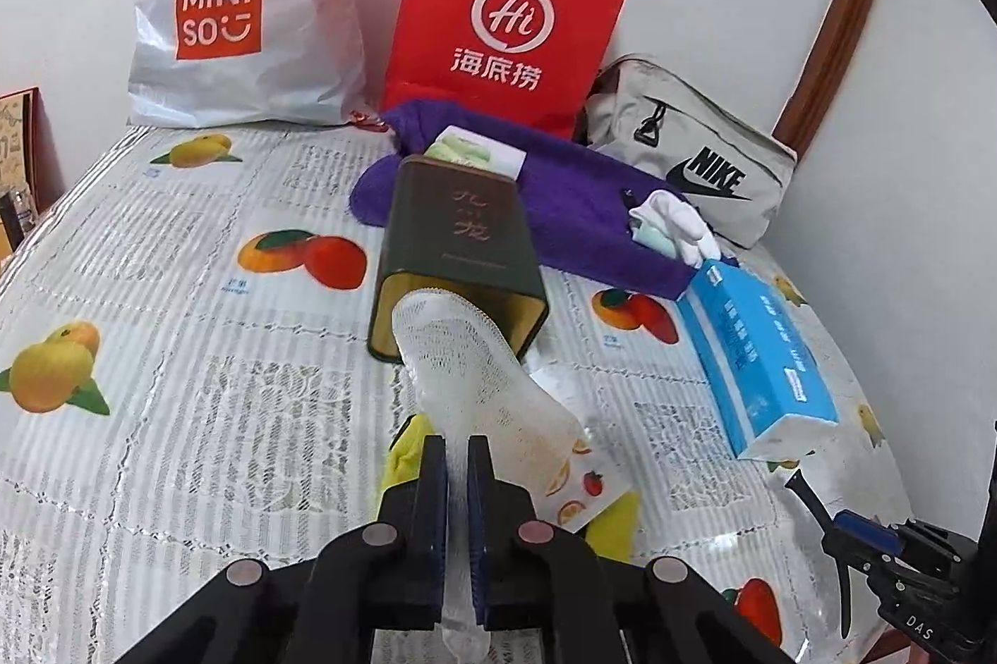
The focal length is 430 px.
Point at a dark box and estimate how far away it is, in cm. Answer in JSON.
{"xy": [457, 231], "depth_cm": 21.0}
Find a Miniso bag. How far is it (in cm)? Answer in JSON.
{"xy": [245, 12], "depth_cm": 25.1}
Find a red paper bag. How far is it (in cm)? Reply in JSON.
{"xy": [508, 15], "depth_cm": 35.3}
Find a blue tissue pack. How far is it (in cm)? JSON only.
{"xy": [767, 384], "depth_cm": 22.6}
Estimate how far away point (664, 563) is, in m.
0.06
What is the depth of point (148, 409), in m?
0.17
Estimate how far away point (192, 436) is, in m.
0.17
